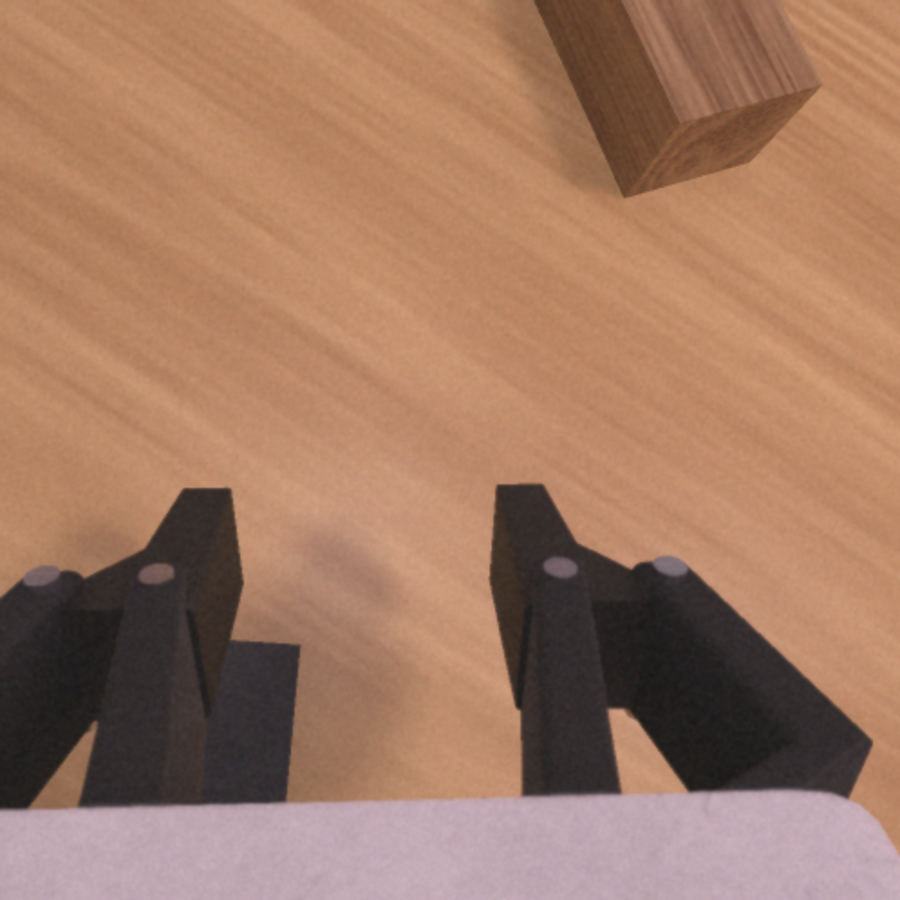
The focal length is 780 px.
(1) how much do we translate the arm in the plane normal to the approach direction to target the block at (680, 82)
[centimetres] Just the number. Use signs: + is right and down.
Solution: 7.1, -6.5
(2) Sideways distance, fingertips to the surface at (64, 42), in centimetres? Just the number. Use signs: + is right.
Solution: -7.2
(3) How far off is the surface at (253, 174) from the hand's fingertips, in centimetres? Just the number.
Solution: 10.3
